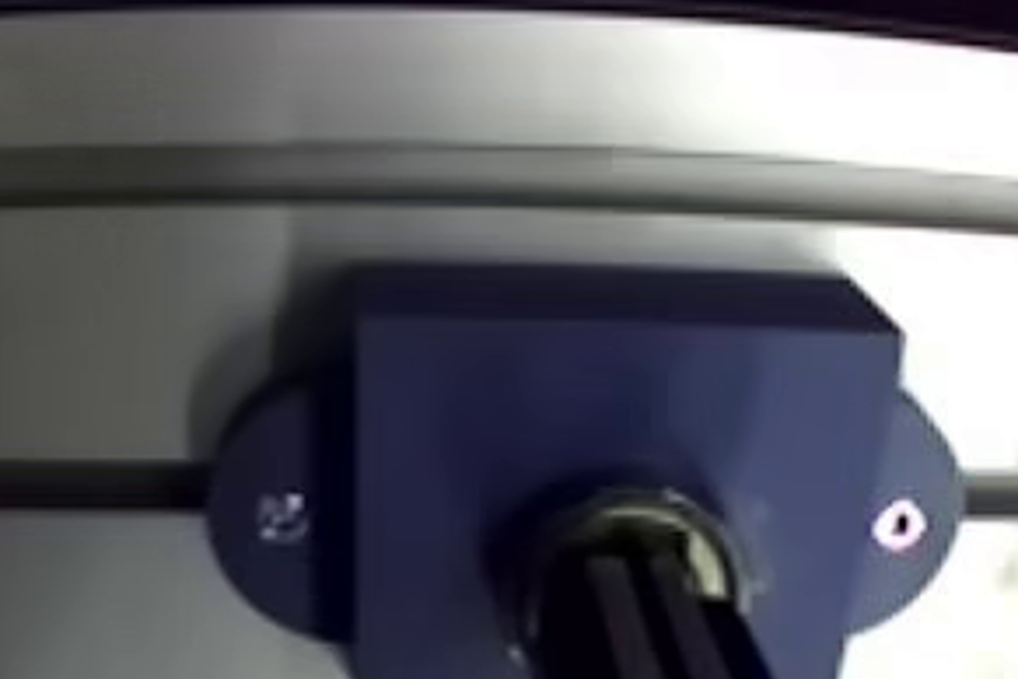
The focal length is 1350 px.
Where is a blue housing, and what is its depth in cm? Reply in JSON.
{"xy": [460, 442], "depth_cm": 17.9}
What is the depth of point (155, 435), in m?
0.204
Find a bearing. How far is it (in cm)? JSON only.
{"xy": [641, 505], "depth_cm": 17.7}
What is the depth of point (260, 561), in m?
0.203
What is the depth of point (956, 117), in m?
0.183
